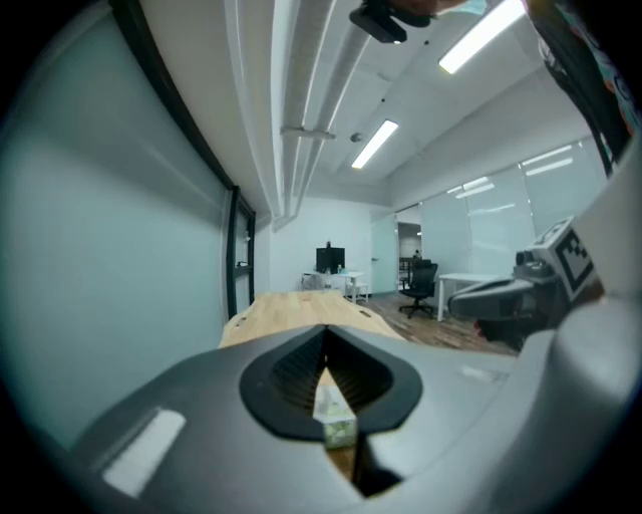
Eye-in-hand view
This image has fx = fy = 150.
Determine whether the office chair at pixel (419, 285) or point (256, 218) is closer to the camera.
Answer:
point (256, 218)
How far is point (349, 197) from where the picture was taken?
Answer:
4.01 metres
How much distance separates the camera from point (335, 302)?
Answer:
1.08 metres
